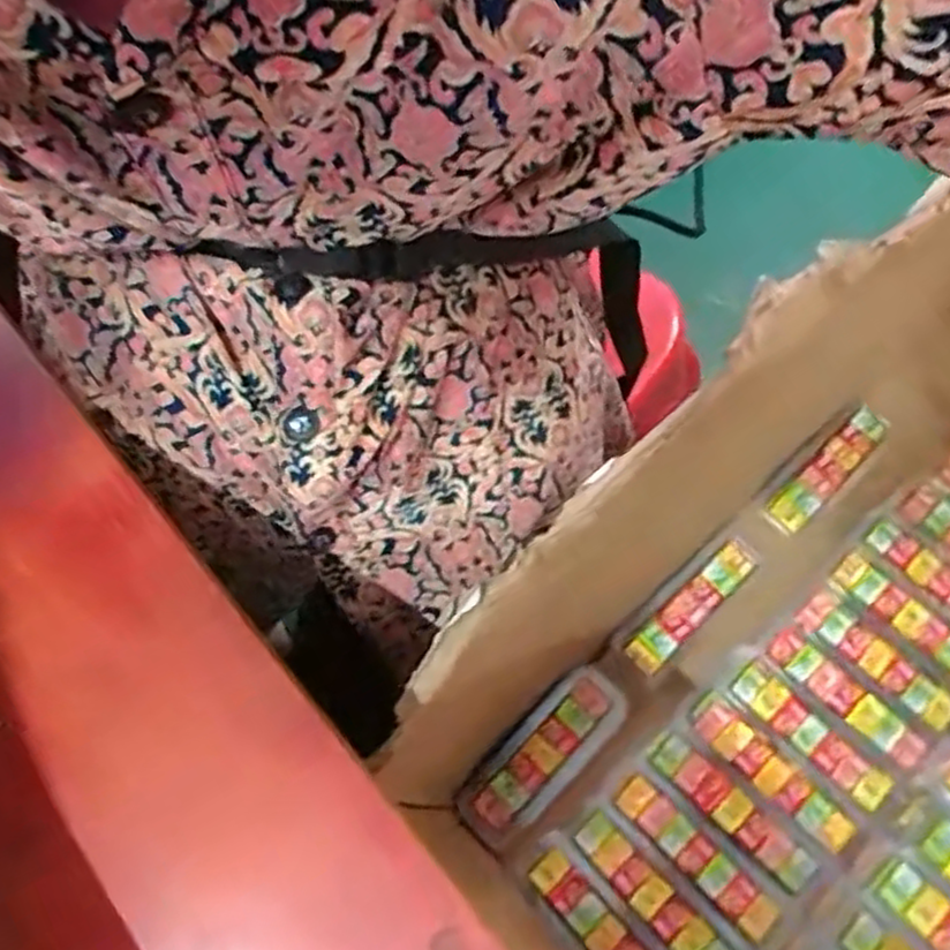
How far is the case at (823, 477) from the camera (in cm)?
63.2
